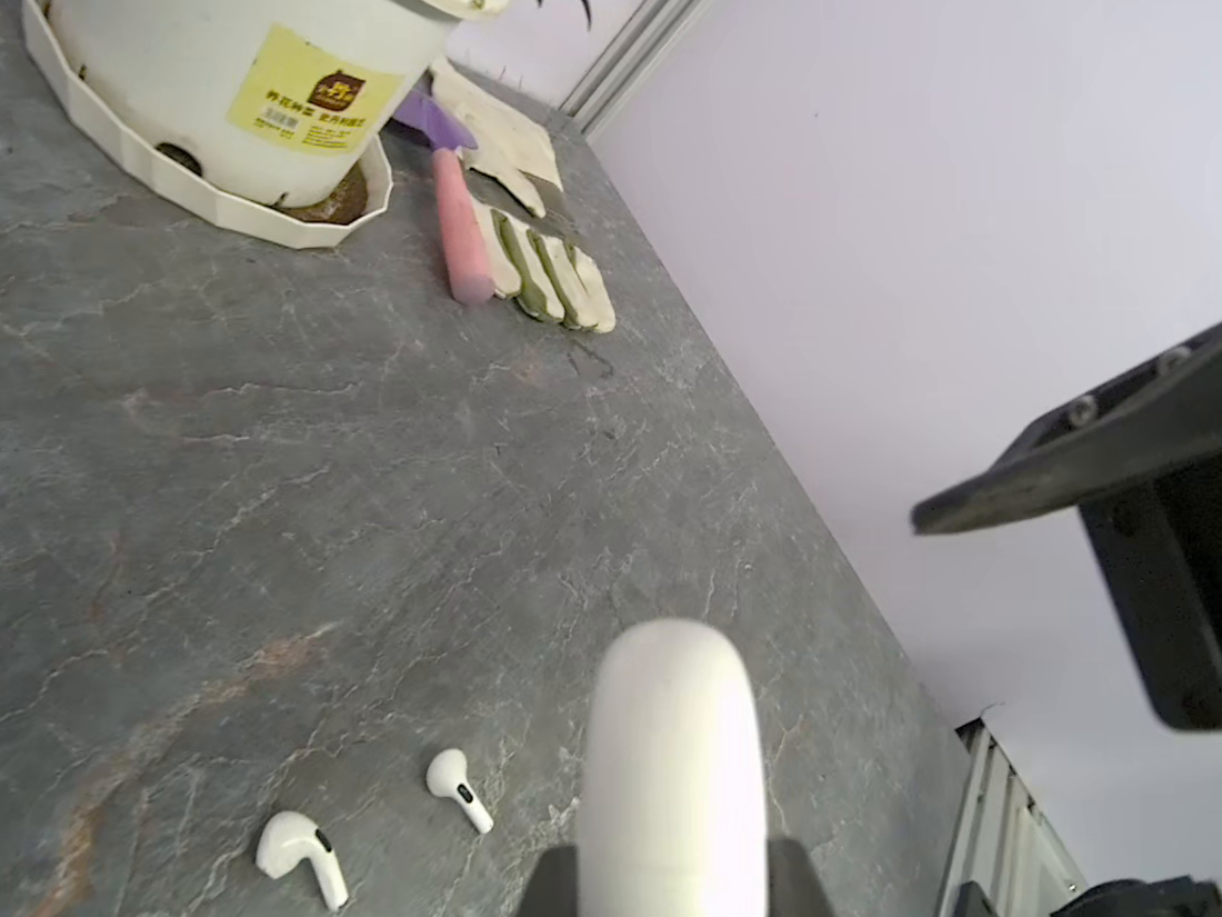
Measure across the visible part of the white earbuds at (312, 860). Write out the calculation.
Actual size ~ 2.7 cm
Edge pixels: (261, 832), (343, 877)
Size in pixels = sqrt((343 - 261)**2 + (877 - 832)**2) = 94 px
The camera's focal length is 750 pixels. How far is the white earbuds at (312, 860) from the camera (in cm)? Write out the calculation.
Depth = focal length * actual size / size in pixels = 750 * 2.7 / 94 = 21.5 cm
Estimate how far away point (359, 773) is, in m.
0.26
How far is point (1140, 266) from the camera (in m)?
0.63
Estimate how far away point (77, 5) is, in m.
0.30
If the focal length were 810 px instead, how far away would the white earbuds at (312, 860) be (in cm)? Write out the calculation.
Depth = focal length * actual size / size in pixels = 810 * 2.7 / 94 = 23.3 cm
